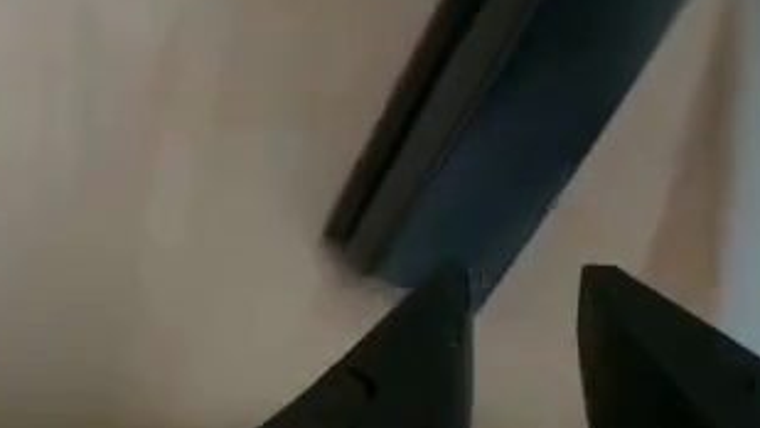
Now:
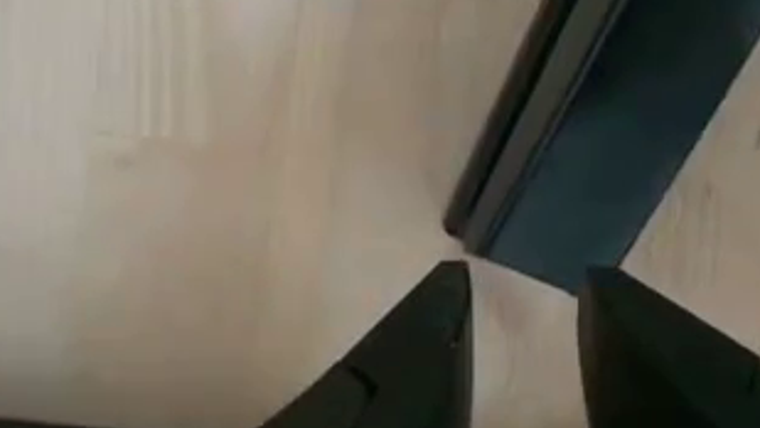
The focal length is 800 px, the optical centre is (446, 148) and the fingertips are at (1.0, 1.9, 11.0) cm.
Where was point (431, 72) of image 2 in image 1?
[310, 94]
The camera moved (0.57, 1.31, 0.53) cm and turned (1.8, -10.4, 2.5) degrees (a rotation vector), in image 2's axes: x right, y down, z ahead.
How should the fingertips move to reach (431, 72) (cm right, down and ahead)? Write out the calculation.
Match in image 1: (310, 94)
Lens distortion: small
Corrected for the turn = (310, 94) rotated by (-1.8, 10.4, -2.5) degrees = (455, 123)
Shift in y = 123 − 72 = 51 px
Pixels from centre = 123 − 148 = -25 px
Depth = (focal length × move down − pixels from centre × move ahead) / shift = (800 × 1.31 − (-25) × 0.53) / 51 = (1048 − (-13.25)) / 51 = 1061.25 / 51 = 20.8 cm
Right of the camera = (x − centre x) × depth / focal length = (431 − 446) × 20.8 / 800 = -0.4 cm
Down from the camera = (y − centre y) × depth / focal length = (72 − 148) × 20.8 / 800 = -2.0 cm
Offset = (right, down, depth) − fingertips = (-0.4, -2.0, 20.8) − (1.0, 1.9, 11.0) = (-1.4, -3.9, 9.8) cm
Between the fingers? no
